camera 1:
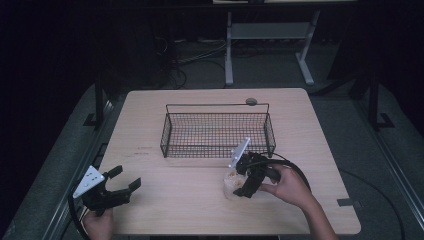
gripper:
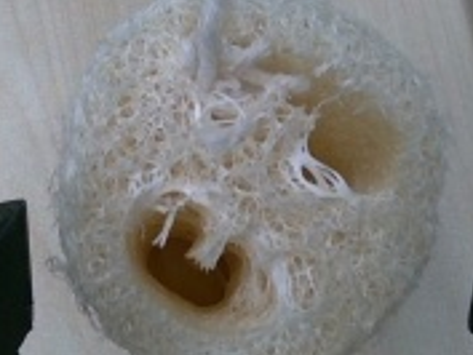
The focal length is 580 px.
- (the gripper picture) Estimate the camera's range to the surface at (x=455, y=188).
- Approx. 0.169 m.
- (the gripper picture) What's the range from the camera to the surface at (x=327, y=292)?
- Approx. 0.086 m.
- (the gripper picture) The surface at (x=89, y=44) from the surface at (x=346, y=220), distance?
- Approx. 0.112 m.
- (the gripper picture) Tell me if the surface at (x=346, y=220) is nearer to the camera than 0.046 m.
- No.
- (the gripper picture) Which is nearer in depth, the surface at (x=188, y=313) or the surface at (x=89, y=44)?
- The surface at (x=188, y=313).
